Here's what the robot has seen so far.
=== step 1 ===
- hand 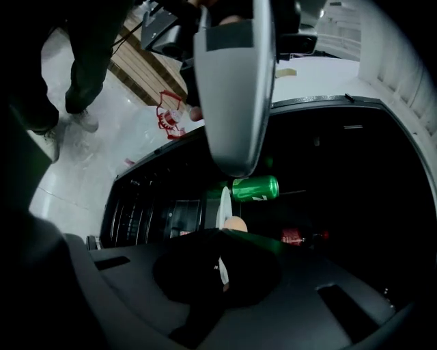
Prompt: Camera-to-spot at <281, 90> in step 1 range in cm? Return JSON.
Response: {"estimate_cm": 84.3}

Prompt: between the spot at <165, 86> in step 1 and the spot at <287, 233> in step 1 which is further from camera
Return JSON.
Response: {"estimate": "spot at <165, 86> in step 1"}

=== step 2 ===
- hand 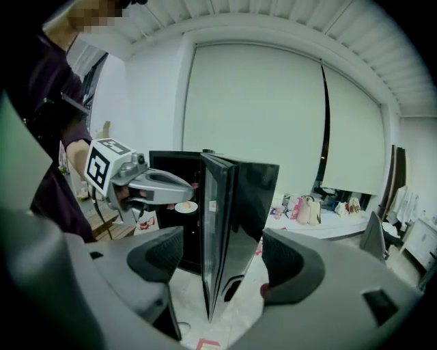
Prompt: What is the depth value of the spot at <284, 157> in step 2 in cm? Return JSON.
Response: {"estimate_cm": 103.5}

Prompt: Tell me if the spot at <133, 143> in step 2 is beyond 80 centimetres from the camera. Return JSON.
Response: {"estimate": true}

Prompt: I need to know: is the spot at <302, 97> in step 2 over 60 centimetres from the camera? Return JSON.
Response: {"estimate": true}

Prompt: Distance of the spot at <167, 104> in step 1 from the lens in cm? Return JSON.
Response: {"estimate_cm": 34.3}

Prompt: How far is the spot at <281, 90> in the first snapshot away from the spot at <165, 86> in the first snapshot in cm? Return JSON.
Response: {"estimate_cm": 141.4}

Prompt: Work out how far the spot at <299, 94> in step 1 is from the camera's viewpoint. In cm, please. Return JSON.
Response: {"estimate_cm": 73.0}

